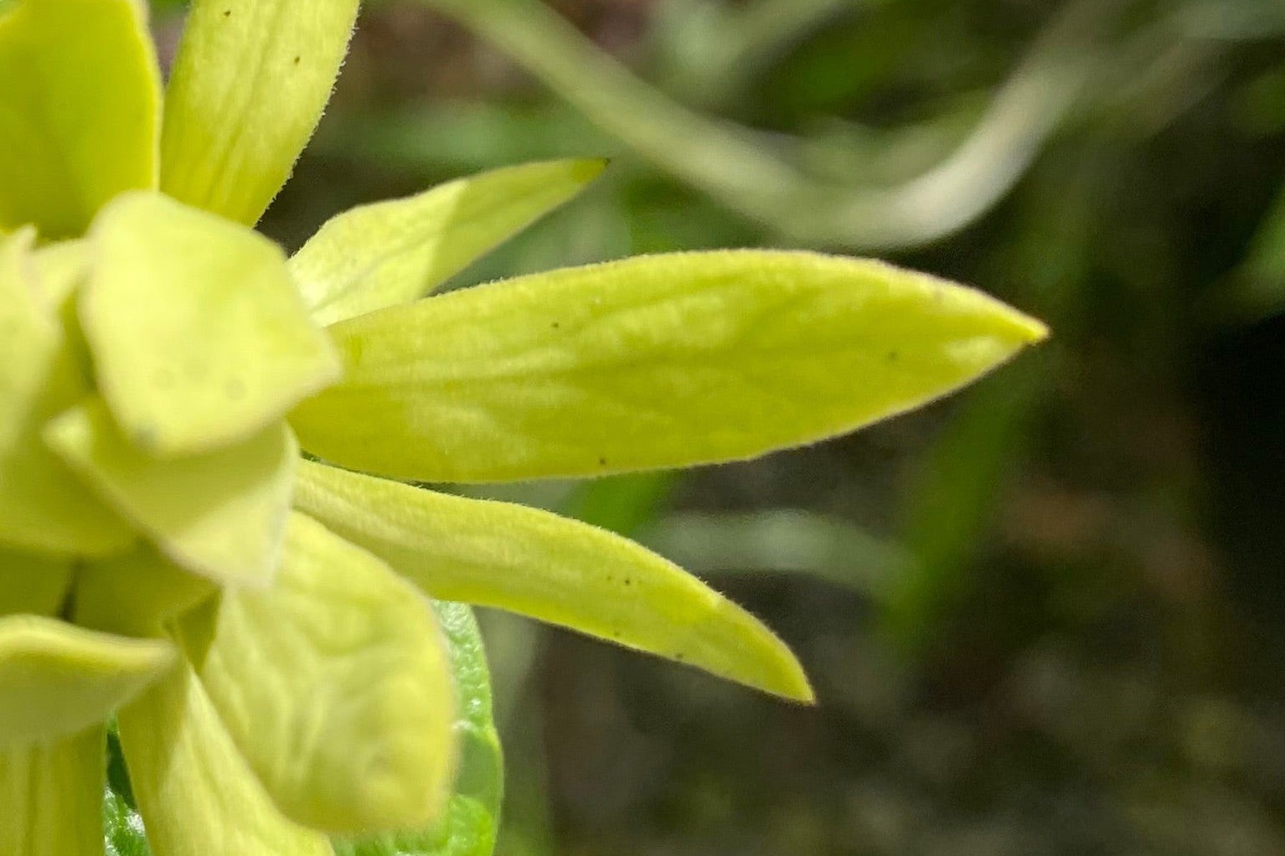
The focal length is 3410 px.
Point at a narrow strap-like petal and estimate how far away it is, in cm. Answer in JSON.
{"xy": [646, 363], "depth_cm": 9.8}
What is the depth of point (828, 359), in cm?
9.6
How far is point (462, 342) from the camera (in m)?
0.100
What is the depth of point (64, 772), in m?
0.102
